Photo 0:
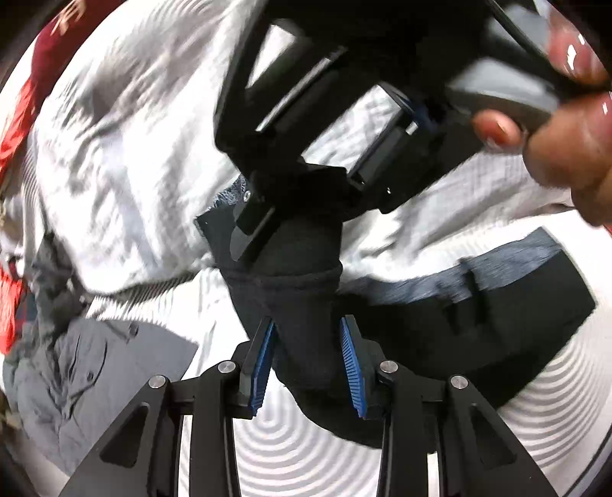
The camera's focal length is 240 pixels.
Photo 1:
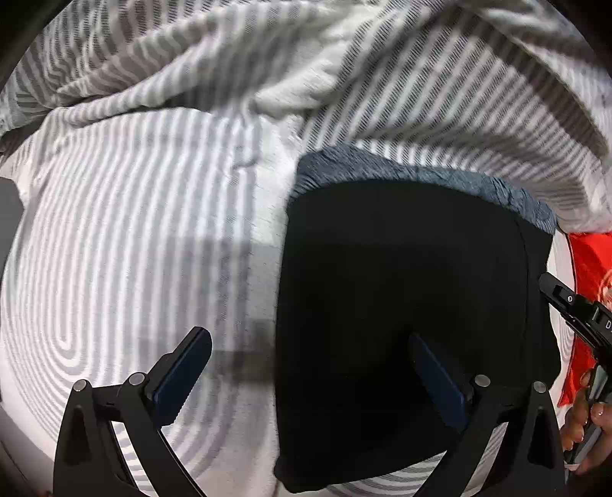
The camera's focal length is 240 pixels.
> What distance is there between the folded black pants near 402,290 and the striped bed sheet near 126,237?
16.5 cm
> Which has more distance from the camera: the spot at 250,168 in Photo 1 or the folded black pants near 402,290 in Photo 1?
The spot at 250,168 in Photo 1
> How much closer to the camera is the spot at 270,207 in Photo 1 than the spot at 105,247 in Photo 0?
16.0 cm
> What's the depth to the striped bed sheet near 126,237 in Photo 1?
11.9 cm
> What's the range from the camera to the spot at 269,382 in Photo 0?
24.0 cm
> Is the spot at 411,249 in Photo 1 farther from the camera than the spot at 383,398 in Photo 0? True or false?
True
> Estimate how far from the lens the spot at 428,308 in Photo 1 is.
10.6 cm
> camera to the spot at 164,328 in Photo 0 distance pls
31.9 cm
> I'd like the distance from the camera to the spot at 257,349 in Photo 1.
13.5 cm
